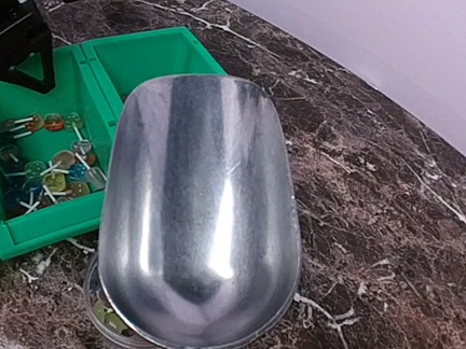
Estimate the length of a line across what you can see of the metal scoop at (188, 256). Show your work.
Actual size ≈ 5.8 cm
Edges: (99, 256), (299, 256)
Apparent size = 299 - 99 = 200 px
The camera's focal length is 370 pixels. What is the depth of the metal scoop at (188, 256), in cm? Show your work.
Distance = focal length × actual size / apparent size = 370 × 5.8 / 200 = 10.7 cm
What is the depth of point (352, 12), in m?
0.502
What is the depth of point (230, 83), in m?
0.134
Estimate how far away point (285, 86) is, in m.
0.481
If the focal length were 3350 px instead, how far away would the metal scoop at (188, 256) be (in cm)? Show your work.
Distance = focal length × actual size / apparent size = 3350 × 5.8 / 200 = 97.2 cm
